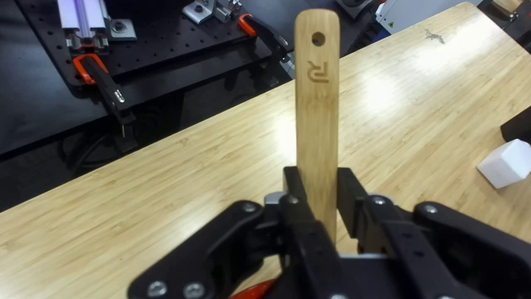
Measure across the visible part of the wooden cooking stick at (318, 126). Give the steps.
Actual size ≈ 2.2 cm
Edges: (296, 126), (337, 126)
Apparent size = 337 - 296 = 41 px
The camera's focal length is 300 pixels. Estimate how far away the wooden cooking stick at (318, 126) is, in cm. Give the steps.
Distance = focal length * actual size / apparent size = 300 * 2.2 / 41 = 16.1 cm
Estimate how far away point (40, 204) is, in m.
0.22
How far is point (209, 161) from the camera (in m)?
0.27
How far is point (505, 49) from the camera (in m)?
0.56
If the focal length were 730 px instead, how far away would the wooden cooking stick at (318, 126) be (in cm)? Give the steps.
Distance = focal length * actual size / apparent size = 730 * 2.2 / 41 = 39.2 cm
